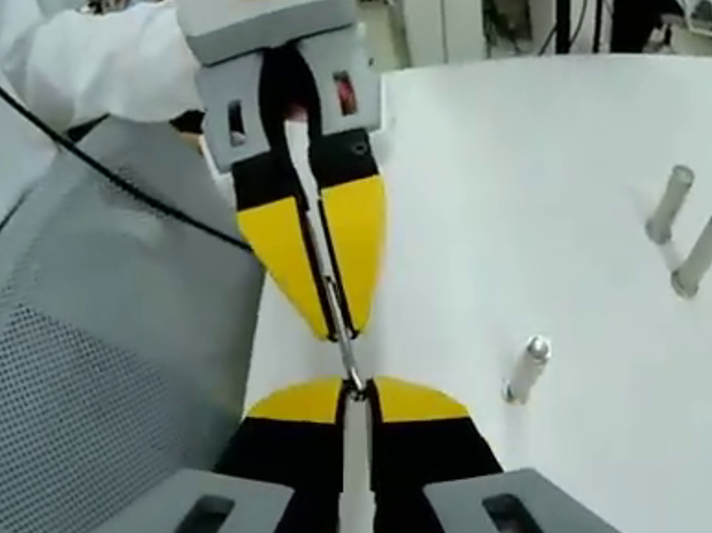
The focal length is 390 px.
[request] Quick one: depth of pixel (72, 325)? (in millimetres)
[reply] Its depth is about 192 mm.
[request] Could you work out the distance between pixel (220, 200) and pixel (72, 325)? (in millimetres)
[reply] They're about 162 mm apart.
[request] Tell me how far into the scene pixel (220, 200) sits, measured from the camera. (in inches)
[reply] Somewhere near 12.1 in.
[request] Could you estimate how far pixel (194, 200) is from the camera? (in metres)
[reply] 0.286 m.
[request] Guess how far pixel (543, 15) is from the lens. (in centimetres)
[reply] Maybe 162.6 cm.
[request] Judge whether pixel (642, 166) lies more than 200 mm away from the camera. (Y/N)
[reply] Y.
